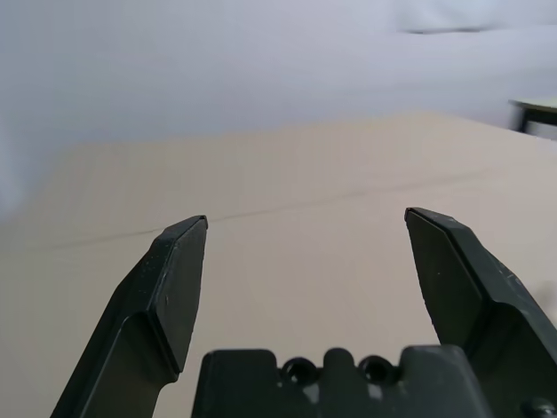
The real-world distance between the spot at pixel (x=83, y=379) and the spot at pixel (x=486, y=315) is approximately 8.3 cm.
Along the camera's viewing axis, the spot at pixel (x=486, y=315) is 7.6 cm out.
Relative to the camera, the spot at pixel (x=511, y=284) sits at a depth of 7.8 cm.
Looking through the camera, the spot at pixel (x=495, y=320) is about 7.6 cm away.
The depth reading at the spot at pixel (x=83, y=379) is 6.4 cm.
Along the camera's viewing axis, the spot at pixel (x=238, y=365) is 6.2 cm out.
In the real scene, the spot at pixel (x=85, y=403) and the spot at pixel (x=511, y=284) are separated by 9.0 cm, point to point.
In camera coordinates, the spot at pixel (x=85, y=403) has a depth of 6.1 cm.
